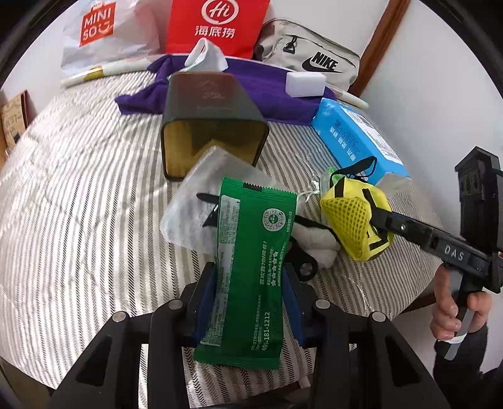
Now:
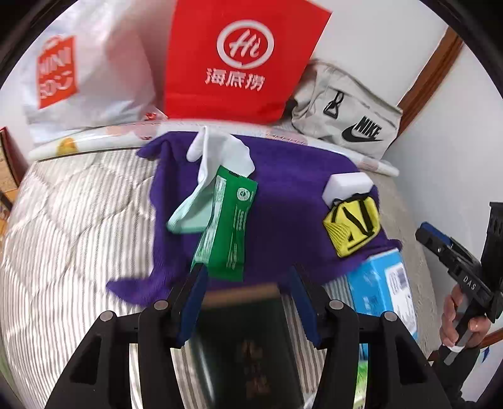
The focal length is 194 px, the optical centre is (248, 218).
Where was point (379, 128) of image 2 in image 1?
[336, 62]
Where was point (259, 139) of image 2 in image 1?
[233, 60]
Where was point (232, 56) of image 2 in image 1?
[211, 17]
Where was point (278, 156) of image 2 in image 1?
[247, 70]
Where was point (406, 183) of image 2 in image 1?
[380, 120]
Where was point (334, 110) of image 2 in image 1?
[291, 48]
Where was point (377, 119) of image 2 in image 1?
[332, 55]
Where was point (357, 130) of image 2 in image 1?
[314, 61]
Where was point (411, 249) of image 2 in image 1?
hidden
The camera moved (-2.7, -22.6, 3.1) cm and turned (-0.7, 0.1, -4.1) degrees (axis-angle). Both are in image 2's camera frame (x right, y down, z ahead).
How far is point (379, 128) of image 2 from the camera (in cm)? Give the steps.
Match in image 1: (336, 62)
Lens distortion: too large to triangulate
Depth ≈ 34.9 cm
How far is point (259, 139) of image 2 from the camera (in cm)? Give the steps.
Match in image 1: (233, 60)
Lens distortion: too large to triangulate
Depth ≈ 27.3 cm
